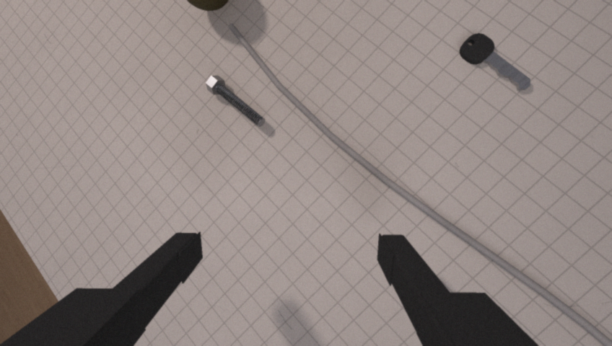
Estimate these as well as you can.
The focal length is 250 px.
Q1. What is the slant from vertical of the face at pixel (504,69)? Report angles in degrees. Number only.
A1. 90

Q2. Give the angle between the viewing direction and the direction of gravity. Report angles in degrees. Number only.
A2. 12

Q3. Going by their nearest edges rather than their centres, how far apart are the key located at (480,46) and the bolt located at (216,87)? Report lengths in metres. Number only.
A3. 0.142

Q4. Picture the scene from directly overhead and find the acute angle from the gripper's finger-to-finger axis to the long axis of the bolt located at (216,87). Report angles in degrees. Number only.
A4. 40

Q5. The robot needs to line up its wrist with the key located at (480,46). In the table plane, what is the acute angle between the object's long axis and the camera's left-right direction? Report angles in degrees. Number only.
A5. 47

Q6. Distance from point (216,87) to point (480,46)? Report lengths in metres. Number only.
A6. 0.188

